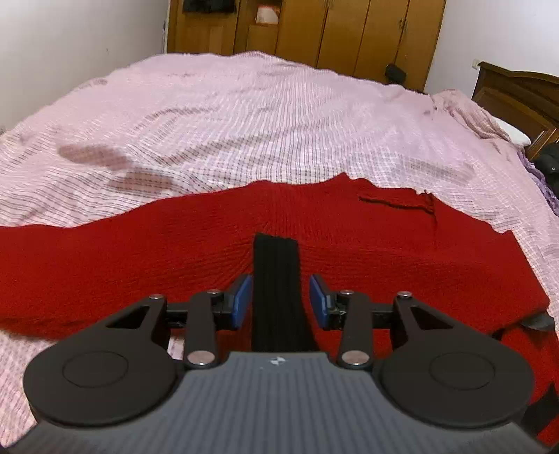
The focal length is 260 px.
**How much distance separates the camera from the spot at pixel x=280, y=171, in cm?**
36.1 cm.

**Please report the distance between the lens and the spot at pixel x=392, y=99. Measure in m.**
0.930 m.

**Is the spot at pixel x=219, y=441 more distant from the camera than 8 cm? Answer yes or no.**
No.

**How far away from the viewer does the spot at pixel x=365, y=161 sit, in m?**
0.413 m.

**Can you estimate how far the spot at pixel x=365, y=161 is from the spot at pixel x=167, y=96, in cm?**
48.5 cm.

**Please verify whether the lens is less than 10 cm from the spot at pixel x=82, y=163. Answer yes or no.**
No.

